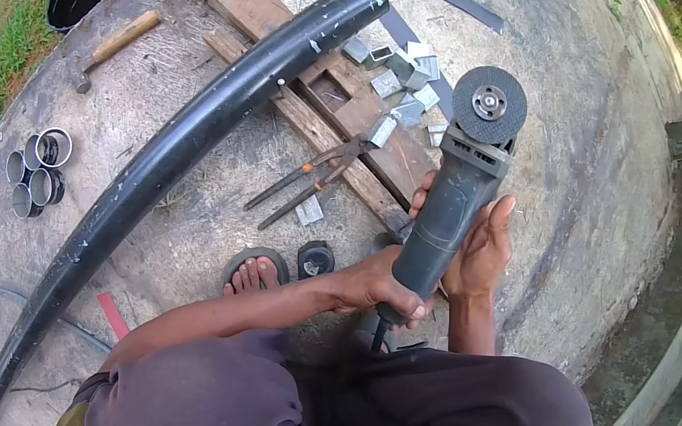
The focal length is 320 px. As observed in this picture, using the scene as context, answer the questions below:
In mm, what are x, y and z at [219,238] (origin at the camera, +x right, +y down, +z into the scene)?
(-195, 42, 485)

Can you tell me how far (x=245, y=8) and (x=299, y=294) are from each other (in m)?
0.421

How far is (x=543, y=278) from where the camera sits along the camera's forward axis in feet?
1.857

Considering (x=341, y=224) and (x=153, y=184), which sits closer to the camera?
(x=153, y=184)

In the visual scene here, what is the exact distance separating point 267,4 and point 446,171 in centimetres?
36.9

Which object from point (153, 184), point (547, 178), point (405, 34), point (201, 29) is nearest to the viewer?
point (153, 184)

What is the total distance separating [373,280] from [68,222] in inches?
21.67

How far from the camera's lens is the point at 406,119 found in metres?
0.467

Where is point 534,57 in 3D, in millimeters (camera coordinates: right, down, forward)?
(423, -321, 520)

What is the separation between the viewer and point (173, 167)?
35.7cm

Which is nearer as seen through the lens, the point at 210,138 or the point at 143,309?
the point at 210,138

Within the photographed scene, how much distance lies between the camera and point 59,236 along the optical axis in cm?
42.3

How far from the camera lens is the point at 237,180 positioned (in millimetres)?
481

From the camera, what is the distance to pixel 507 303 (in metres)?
0.561

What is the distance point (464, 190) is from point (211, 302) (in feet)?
0.902

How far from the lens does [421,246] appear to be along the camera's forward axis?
30.2 cm

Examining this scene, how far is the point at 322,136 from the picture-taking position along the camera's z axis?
443 millimetres

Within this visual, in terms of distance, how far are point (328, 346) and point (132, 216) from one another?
0.388m

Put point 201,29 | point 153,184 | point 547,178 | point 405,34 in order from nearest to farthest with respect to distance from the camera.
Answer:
point 153,184, point 201,29, point 405,34, point 547,178

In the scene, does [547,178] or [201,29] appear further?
[547,178]

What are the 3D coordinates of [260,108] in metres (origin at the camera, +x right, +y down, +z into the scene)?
(-0.126, -0.168, 0.477)

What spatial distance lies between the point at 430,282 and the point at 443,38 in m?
0.444

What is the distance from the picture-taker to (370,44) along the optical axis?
19.05 inches
